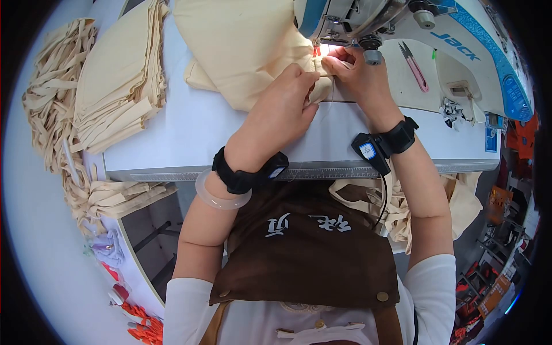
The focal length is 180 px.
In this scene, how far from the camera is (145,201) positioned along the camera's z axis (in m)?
0.462

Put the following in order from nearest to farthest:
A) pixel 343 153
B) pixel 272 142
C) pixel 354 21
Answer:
pixel 354 21
pixel 272 142
pixel 343 153

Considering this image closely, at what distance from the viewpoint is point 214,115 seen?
27.2 centimetres

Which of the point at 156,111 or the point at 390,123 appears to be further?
the point at 156,111

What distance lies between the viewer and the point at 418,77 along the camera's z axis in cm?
20.8

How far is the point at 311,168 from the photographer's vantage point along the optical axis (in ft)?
0.915

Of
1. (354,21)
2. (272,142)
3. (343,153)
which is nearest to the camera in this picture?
(354,21)

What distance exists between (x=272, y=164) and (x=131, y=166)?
1.084 feet

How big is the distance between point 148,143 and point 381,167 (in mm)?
423

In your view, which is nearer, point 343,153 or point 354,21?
point 354,21

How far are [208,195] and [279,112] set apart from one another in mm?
139

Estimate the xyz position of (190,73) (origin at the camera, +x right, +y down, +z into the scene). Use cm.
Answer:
(-13.4, -15.2, 22.7)

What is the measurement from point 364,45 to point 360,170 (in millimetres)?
202

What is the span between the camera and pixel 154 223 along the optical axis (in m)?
1.199

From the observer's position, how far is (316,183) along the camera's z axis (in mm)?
464

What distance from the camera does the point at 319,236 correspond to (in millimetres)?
231

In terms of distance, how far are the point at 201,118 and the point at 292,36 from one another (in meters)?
0.198

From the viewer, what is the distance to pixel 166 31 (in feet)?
0.765

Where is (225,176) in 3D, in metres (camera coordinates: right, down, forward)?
(-0.056, 0.007, 0.194)

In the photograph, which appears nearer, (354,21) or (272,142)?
(354,21)

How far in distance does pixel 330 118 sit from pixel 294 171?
100 millimetres

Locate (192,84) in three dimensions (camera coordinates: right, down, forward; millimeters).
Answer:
(-133, -137, 237)

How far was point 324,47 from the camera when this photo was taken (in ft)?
0.718
